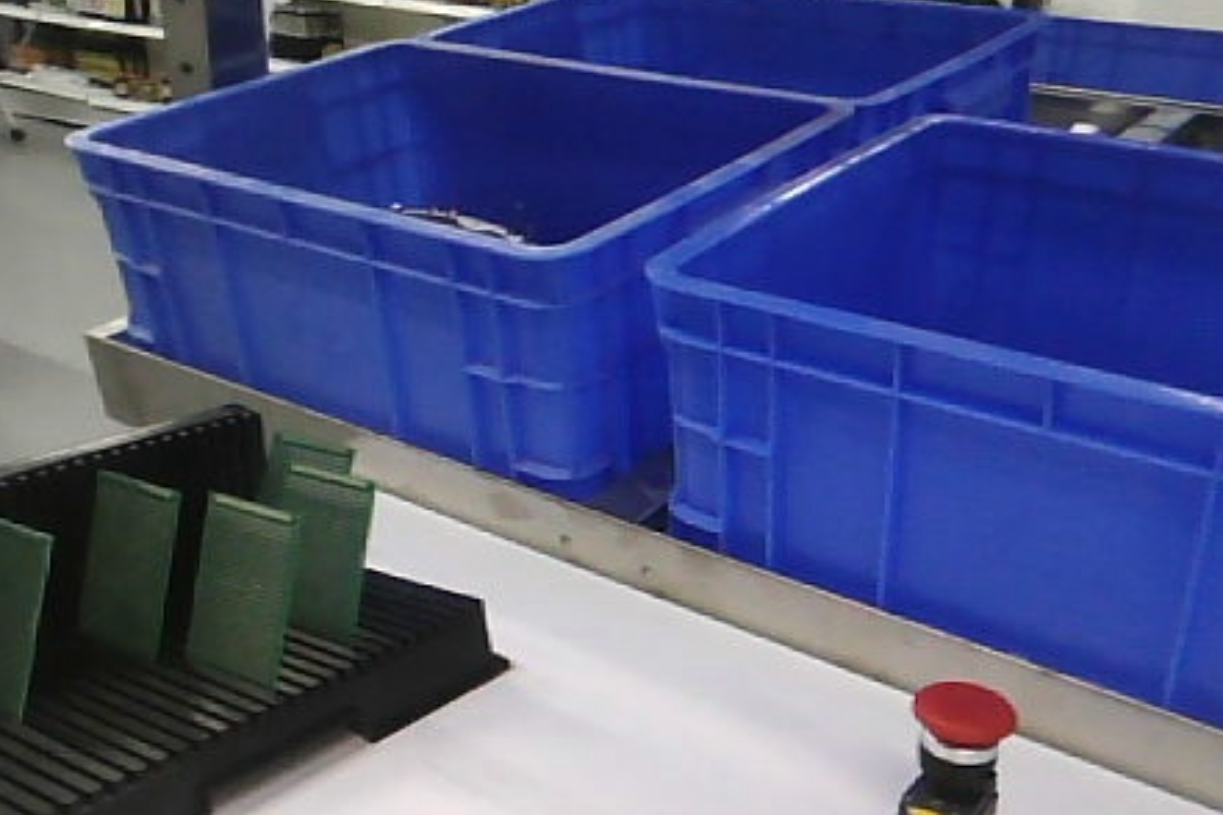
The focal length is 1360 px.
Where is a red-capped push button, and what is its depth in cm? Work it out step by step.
Location: (960, 713)
Edges: (916, 715), (1016, 715)
Apparent size = 1016 - 916 = 100 px
Physical size ≈ 3.7 cm
Distance = focal length · physical size / apparent size = 1360 · 3.7 / 100 = 50.3 cm
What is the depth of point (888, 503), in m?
0.64
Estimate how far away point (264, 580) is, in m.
0.57
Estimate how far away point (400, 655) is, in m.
0.61
